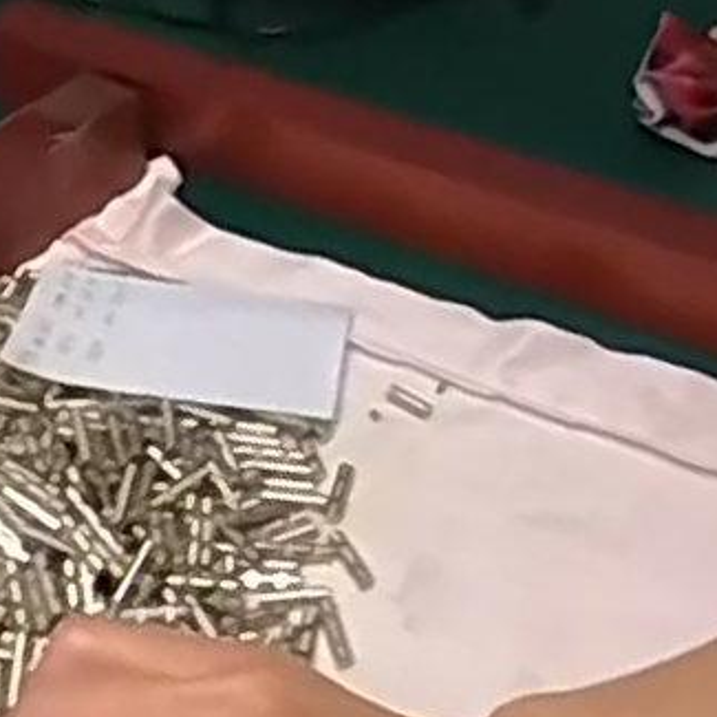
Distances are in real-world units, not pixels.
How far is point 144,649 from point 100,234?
238 millimetres

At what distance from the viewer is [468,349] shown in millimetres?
471

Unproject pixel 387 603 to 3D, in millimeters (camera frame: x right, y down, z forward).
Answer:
(8, 69, 406)

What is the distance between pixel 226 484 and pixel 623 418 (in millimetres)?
125

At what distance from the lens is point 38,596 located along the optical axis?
392mm

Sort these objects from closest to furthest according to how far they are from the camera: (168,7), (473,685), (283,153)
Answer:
(473,685), (283,153), (168,7)

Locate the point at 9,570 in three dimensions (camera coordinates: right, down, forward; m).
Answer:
(-0.095, 0.058, 0.397)

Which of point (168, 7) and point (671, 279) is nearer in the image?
point (671, 279)

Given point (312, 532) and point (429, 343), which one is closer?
point (312, 532)

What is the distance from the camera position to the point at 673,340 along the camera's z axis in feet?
1.548

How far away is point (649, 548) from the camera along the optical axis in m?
0.416

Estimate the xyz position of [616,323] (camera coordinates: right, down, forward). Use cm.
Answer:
(8.8, -1.2, 48.5)

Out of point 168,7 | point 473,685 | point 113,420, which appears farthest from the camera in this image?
point 168,7

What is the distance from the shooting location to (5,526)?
0.404m

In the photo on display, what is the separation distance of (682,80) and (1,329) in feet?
0.875

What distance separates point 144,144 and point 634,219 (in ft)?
0.608

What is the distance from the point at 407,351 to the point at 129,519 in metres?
0.111

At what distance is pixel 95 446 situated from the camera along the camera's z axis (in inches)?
16.97

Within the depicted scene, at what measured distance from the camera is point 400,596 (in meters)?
0.407

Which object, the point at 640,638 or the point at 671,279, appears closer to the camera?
the point at 640,638

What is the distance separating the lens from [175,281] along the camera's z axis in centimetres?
48.4

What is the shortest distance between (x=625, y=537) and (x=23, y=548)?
17.2cm

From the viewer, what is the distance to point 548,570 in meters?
0.414
